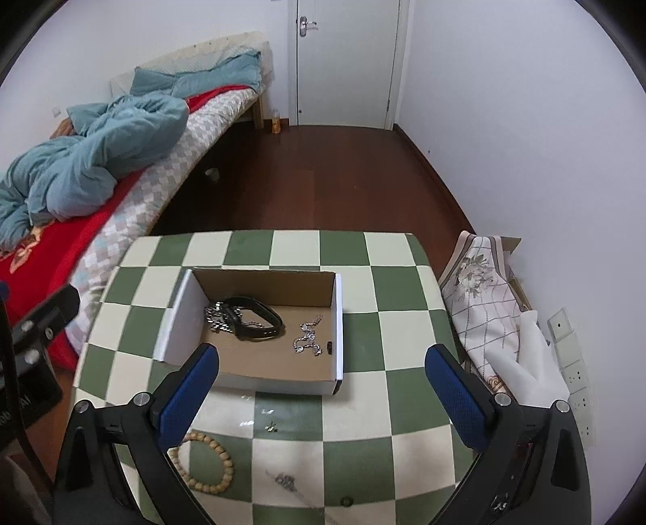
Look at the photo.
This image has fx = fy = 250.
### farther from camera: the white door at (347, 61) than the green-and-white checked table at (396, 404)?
Yes.

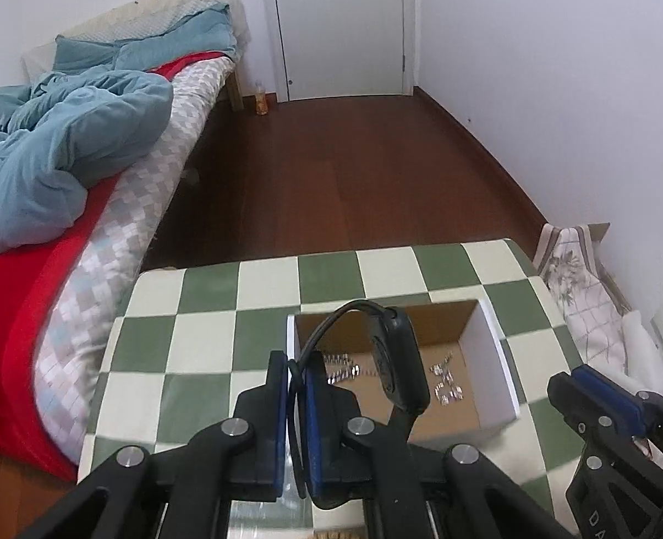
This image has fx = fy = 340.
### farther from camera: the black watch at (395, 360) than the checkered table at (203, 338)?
No.

